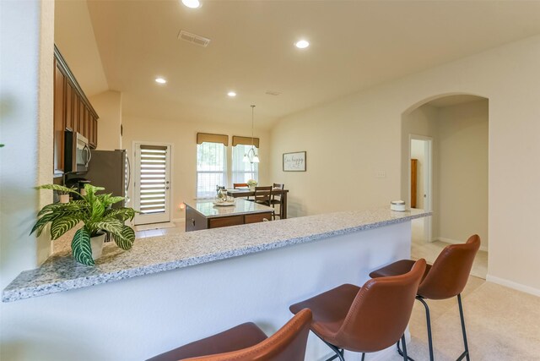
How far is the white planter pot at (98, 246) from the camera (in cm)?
83.3
